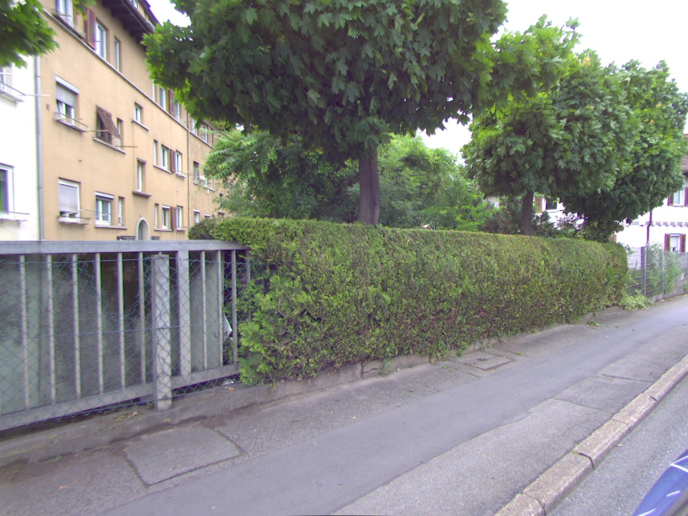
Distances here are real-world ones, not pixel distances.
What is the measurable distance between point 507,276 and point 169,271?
484 cm

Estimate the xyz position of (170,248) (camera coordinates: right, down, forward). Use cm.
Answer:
(-131, -7, 321)

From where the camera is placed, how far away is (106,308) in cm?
307

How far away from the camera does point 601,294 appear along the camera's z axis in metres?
9.34

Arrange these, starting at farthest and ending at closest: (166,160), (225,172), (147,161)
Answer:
(166,160) > (147,161) > (225,172)

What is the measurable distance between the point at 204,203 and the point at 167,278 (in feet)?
87.2

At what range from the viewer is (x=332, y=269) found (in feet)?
13.1

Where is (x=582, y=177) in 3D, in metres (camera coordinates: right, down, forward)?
(4.03, -1.31, 7.22)

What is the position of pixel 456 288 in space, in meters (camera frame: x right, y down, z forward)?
(1.41, 0.37, 5.37)

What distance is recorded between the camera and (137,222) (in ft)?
59.6

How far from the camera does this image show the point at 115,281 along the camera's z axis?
122 inches

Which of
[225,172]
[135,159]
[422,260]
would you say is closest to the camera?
[422,260]

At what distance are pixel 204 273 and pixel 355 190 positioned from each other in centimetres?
872

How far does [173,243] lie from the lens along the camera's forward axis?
10.6 feet

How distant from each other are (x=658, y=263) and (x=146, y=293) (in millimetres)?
15320

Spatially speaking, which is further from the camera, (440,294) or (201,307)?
(440,294)

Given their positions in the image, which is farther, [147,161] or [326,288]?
[147,161]

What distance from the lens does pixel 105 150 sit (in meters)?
15.6

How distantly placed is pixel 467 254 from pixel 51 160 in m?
12.6

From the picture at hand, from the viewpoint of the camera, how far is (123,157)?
17038mm

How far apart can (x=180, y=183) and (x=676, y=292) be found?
23.4 metres

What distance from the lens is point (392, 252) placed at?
4.69 m
